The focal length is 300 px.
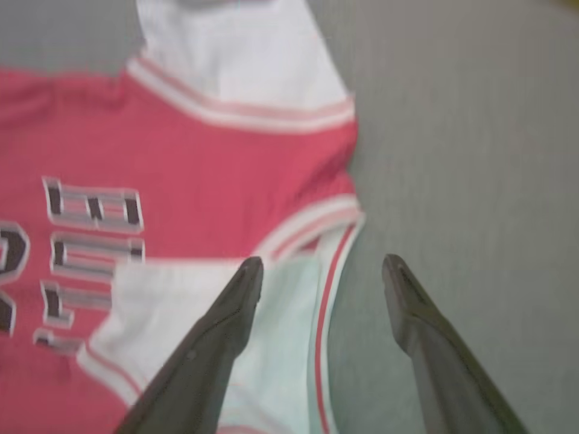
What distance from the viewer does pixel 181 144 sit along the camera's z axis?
244 millimetres

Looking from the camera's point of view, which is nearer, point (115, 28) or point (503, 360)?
point (503, 360)

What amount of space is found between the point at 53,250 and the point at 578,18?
0.597 metres

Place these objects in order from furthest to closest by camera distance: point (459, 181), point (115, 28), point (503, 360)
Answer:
point (115, 28) → point (459, 181) → point (503, 360)

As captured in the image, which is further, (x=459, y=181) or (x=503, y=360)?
(x=459, y=181)

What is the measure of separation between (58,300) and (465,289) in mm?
282

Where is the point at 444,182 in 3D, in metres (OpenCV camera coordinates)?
(0.125, -0.028, 0.231)

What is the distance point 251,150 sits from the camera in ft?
0.796

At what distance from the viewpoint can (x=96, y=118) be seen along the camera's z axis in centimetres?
25.1

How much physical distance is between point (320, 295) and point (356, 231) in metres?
0.053

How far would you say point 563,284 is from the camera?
206 mm

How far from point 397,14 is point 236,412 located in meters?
0.387

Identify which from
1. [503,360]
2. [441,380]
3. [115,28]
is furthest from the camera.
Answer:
[115,28]

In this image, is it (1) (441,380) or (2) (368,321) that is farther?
(2) (368,321)

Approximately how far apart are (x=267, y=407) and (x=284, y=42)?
30.0 cm

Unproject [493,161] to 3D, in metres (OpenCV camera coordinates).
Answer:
(0.173, -0.048, 0.240)

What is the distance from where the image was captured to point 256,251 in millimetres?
209

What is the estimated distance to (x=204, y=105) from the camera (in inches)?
10.12

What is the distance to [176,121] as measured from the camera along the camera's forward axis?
0.252 meters

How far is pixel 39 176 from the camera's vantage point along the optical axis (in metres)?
0.233

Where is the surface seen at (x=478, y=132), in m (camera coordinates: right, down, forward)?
(0.165, -0.074, 0.250)

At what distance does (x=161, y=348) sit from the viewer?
7.60 inches

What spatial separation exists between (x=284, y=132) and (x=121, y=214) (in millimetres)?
136
